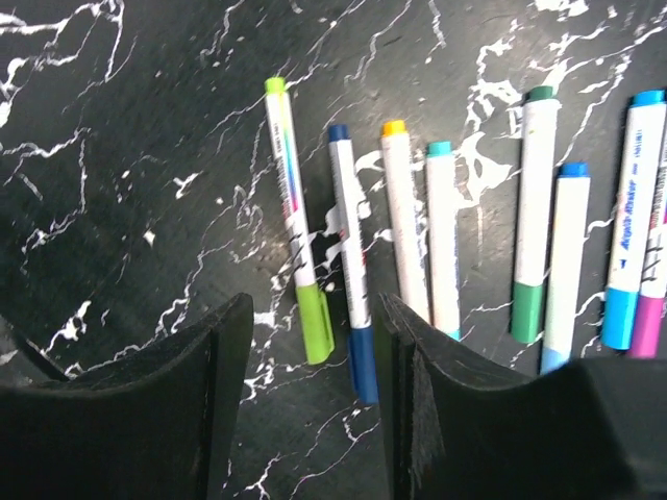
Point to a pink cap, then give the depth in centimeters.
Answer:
(648, 326), 19.8 centimeters

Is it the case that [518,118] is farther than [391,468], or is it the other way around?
[518,118]

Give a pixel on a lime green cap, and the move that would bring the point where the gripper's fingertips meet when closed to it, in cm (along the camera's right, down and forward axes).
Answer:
(315, 324), offset (-0.2, 1.9, 5.8)

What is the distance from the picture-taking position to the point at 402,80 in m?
0.194

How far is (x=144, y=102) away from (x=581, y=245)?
0.224 m

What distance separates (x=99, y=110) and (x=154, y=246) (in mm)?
73

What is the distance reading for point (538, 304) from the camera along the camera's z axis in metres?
0.200

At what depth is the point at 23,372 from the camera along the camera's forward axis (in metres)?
0.233

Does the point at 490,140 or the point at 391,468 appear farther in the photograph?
the point at 490,140

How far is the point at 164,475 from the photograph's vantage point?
6.9 cm

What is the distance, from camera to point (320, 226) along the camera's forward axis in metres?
0.209

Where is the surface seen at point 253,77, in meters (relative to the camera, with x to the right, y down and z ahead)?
(-0.039, -0.085, 0.197)

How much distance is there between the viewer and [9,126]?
208 millimetres

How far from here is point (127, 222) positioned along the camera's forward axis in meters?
0.214

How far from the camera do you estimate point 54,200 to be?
0.702 ft

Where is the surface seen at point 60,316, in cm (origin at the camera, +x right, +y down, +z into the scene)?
(-15.2, 3.5, 22.6)

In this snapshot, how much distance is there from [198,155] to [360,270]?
9.9 centimetres

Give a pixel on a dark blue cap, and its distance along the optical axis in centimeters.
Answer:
(362,365), 21.1 centimeters

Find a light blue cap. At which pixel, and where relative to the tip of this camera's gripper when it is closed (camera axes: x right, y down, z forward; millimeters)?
(620, 318), offset (148, 15, 49)

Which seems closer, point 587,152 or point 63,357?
point 587,152

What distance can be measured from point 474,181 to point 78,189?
0.664ft
